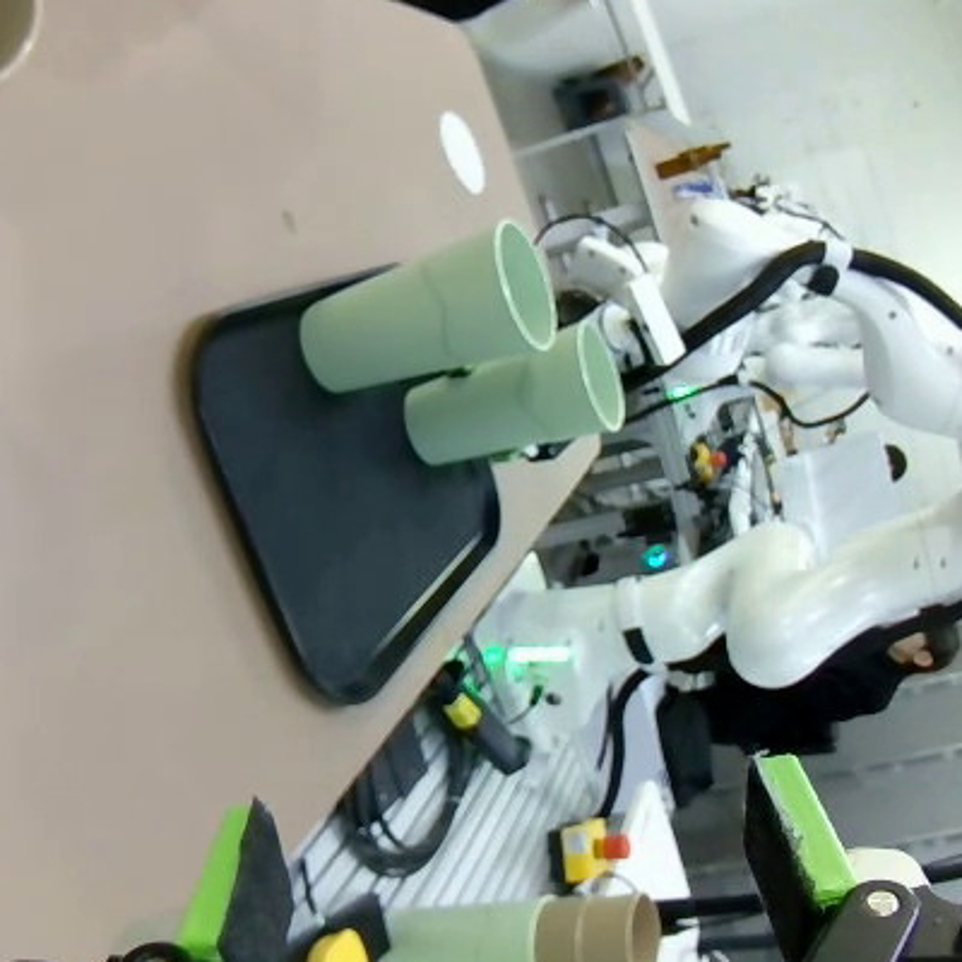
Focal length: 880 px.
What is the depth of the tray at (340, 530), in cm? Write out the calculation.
Physical span: about 25.6 cm
Opposite edges: (277, 302), (420, 631)
Apparent span = sqrt((420 - 277)^2 + (631 - 302)^2) = 359 px
Depth = focal length * physical span / apparent span = 880 * 25.6 / 359 = 62.8 cm
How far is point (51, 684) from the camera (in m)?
0.358
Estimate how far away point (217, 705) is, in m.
0.449
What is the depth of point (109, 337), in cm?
43.5
